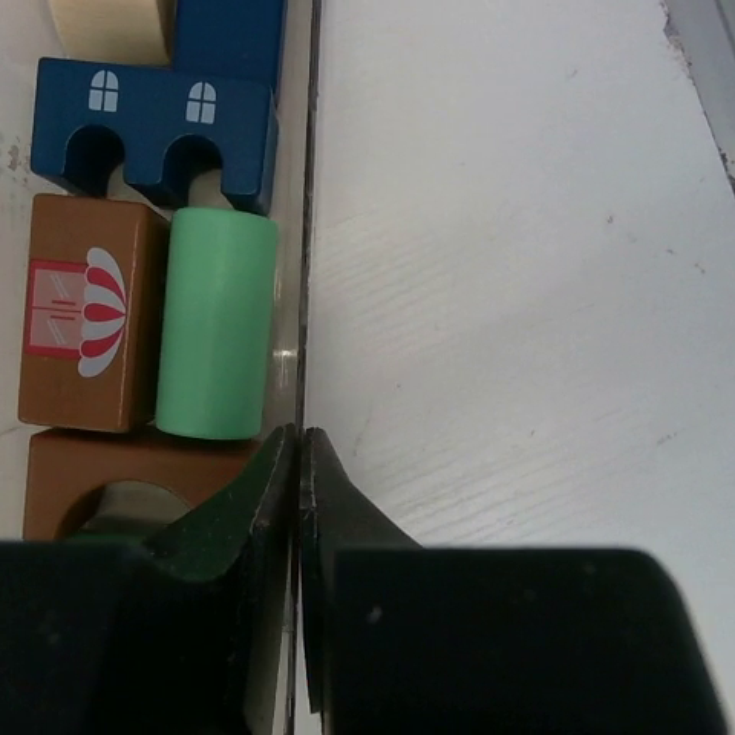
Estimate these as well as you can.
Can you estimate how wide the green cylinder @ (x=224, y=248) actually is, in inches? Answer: About 1.1 inches.
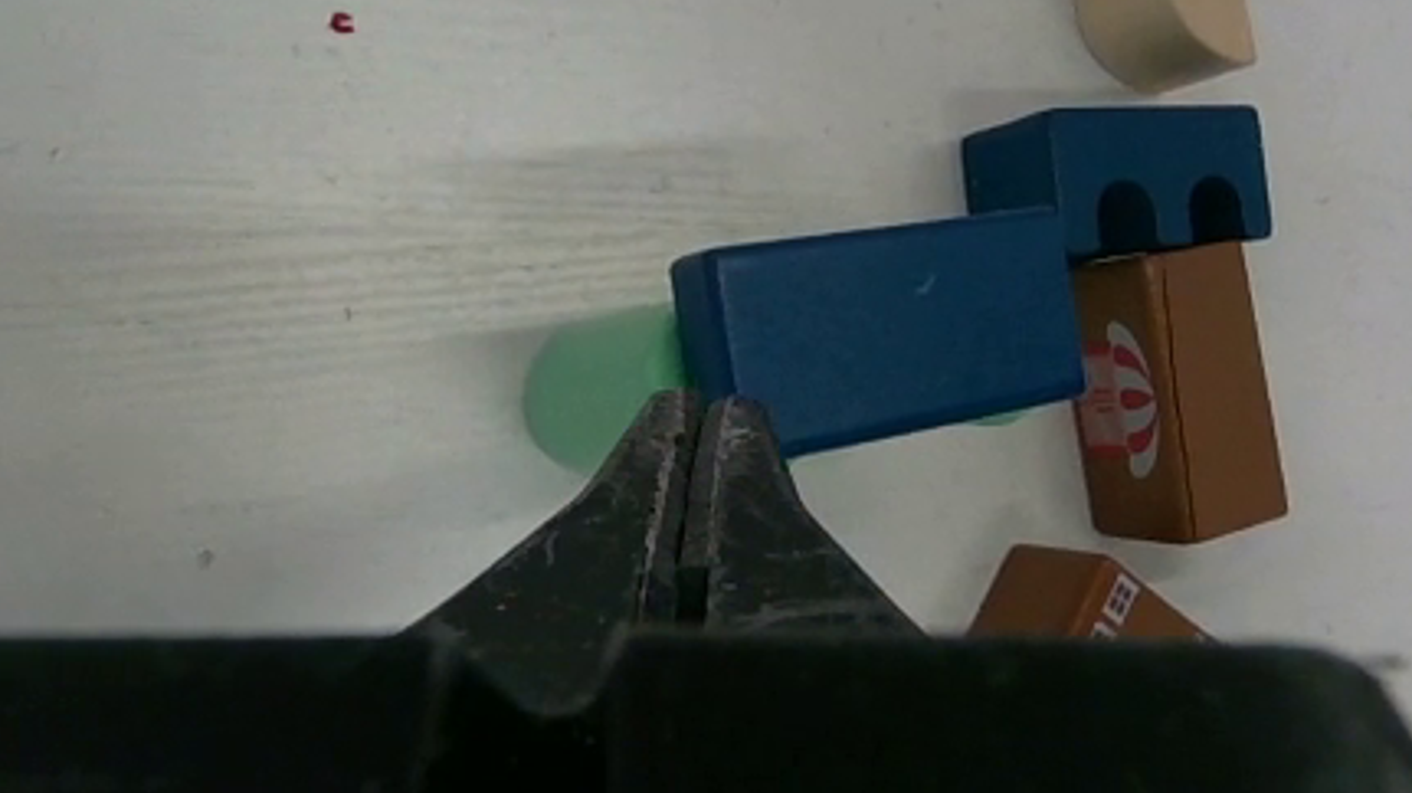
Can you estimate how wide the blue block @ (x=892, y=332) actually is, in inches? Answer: About 1.1 inches.
